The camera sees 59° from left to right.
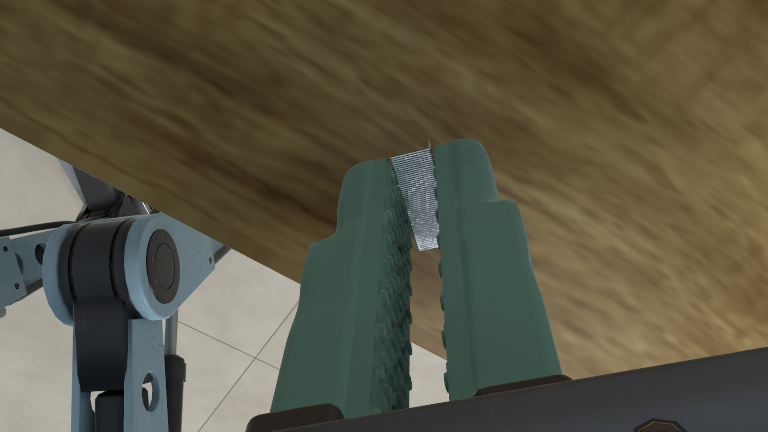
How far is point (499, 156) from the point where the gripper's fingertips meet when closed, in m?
0.039

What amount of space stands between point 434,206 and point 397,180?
0.011 metres

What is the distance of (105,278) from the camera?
56.6 cm

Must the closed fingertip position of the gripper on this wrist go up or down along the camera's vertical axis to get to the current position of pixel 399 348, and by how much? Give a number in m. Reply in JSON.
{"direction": "down", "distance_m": 0.028}

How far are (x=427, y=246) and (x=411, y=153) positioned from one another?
0.079 ft

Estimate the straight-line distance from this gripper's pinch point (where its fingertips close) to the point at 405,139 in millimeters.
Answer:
32

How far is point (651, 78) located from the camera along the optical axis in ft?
0.557

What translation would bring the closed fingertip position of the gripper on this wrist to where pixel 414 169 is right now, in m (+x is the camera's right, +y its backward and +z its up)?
(-0.002, 0.006, 0.004)

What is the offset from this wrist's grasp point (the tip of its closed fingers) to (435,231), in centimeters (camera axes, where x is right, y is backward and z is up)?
(0.3, -0.2, -1.0)

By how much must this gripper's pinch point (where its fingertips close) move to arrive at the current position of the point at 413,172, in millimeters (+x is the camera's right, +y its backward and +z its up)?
(-2, 5, 3)

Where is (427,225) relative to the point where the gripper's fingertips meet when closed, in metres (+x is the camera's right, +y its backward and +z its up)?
(0.001, -0.002, -0.008)

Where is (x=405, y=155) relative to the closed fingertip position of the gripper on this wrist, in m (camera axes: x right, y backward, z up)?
(-0.004, 0.007, 0.007)

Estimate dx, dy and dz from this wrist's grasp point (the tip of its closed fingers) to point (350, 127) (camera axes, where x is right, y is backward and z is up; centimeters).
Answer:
(-1.7, -2.7, 1.7)

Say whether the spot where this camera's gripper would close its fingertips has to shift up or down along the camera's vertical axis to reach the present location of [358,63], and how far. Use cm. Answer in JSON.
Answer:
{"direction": "up", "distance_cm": 3.2}

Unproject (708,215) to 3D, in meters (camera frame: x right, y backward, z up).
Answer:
(0.091, -0.190, 0.000)

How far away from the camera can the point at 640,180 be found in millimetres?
185

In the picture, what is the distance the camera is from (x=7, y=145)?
1033mm

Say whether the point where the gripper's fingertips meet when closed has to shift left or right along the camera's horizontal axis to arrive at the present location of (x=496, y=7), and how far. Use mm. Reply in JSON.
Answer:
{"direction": "right", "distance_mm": 18}

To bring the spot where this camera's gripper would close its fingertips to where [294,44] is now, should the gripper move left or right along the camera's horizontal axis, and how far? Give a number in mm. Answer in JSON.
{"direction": "left", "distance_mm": 31}
